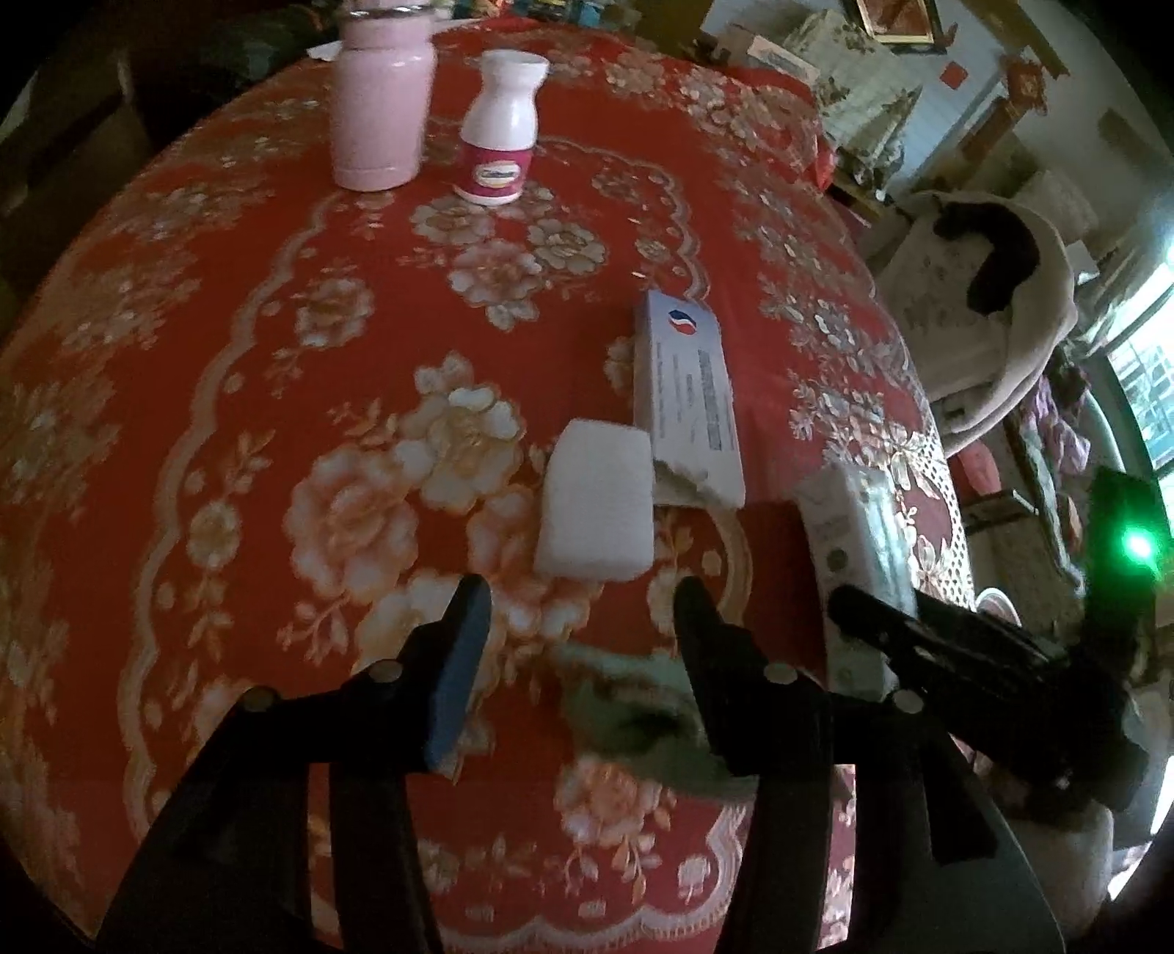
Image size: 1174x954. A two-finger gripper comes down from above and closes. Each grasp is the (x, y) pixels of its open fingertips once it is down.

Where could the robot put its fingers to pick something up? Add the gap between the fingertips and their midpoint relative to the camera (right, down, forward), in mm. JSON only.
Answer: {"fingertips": [[496, 461], [664, 597]], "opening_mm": 88, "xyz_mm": [0, 20, 181]}

